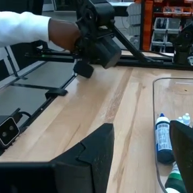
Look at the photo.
> distance from camera to the point at <150, 115>?
[A] 39 cm [B] 65 cm
A
> Looking at this photo, what's the depth of the point at <36, 152>?
[A] 34 cm [B] 17 cm [C] 8 cm
A
> What depth would a depth sensor at the camera report for the point at <10, 82>?
[A] 364 cm [B] 245 cm [C] 539 cm
B
> How far back is the point at <18, 82> relative to the point at <60, 91>, as seen by the camera?
[A] 198 cm [B] 95 cm [C] 866 cm [D] 415 cm
A
> Tell me the distance from the viewpoint to the point at <121, 147>.
[A] 127 cm [B] 64 cm [C] 16 cm [D] 32 cm
D
> What's the distance to the point at <7, 96> from the camera position?
[A] 745 cm [B] 220 cm [C] 120 cm [D] 405 cm
B
> Report the point-to-point distance between the point at <150, 115> and the point at <18, 82>.
[A] 377 cm [B] 241 cm
B
> The point at <7, 96> and the point at <10, 82>: distance?
[A] 31 cm [B] 15 cm
A
